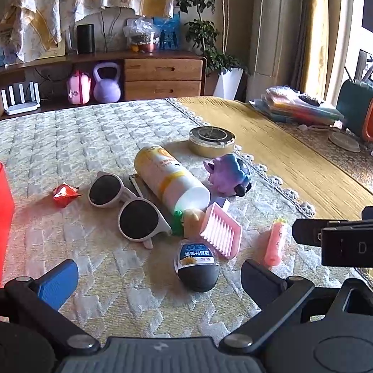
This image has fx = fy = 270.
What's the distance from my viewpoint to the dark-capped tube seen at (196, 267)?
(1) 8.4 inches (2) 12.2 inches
(1)

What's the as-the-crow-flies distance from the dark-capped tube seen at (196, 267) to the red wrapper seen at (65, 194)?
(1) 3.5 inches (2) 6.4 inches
(2)

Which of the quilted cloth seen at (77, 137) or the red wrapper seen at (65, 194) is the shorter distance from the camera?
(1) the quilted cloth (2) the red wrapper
(2)

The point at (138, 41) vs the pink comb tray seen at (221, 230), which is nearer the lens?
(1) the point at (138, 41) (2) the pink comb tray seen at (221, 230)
(2)

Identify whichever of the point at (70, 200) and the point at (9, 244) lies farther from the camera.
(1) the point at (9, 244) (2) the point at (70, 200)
(2)

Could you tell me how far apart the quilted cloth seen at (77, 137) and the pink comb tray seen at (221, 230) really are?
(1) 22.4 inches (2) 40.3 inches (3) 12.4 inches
(3)

